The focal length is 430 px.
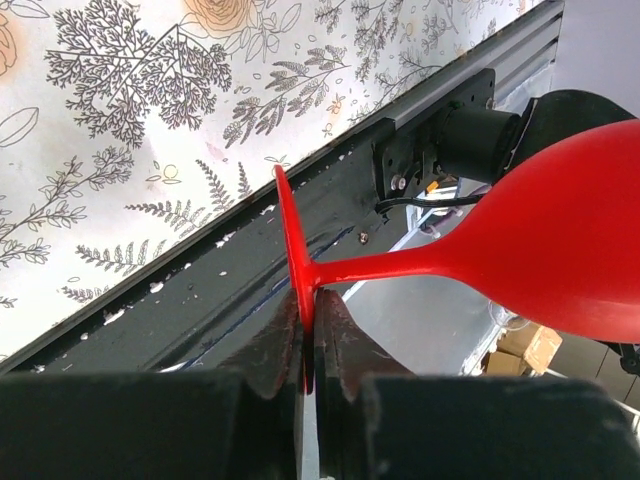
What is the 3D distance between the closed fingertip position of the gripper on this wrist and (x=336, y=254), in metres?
0.192

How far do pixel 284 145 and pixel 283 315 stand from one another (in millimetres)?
175

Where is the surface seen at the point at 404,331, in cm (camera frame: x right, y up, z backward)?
(9.8, -10.6, -49.5)

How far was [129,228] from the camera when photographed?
0.210 m

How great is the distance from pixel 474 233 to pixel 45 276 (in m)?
0.178

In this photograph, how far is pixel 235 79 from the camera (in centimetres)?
22.8

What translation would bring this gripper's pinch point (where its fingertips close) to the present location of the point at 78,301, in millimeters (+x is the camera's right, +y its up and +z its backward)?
(-113, -9, -53)

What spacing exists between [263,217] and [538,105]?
0.228 meters

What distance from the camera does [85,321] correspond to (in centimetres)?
20.8

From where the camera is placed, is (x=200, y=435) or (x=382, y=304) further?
(x=382, y=304)

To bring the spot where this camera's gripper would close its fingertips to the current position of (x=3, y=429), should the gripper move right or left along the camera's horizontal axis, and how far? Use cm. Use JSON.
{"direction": "left", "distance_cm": 2.2}

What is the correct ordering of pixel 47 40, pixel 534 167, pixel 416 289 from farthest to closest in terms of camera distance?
pixel 416 289 → pixel 47 40 → pixel 534 167

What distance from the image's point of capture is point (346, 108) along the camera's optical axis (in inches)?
11.86

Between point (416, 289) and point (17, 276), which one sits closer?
point (17, 276)

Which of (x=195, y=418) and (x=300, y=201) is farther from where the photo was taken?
(x=300, y=201)

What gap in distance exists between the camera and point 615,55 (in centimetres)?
54.8

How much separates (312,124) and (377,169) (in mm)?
85

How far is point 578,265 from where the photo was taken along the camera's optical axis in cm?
12.6

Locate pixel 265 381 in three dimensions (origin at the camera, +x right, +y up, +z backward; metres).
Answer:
(-0.009, -0.023, -0.069)

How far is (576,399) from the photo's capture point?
3.2 centimetres

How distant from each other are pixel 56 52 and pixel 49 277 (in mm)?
94

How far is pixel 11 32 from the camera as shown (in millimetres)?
154

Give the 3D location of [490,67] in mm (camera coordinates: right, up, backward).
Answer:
(179, 180, -448)

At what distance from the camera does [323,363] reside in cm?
8.3

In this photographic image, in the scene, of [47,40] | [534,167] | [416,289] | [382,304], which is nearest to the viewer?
[534,167]

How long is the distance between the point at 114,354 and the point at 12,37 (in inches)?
5.90

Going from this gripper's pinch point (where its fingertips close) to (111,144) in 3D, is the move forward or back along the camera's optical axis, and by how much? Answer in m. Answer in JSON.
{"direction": "forward", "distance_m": 0.042}
